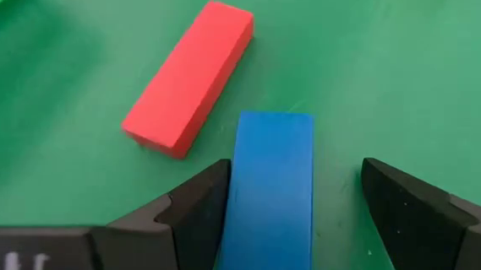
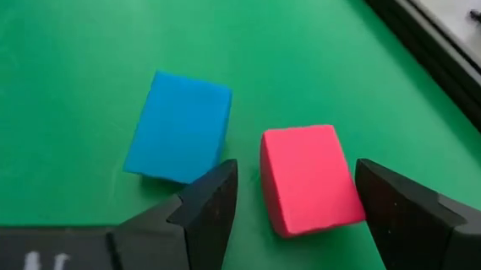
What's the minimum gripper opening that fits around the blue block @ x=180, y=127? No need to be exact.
0.03 m.
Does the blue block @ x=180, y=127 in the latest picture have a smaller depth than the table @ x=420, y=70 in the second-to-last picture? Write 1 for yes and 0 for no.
1
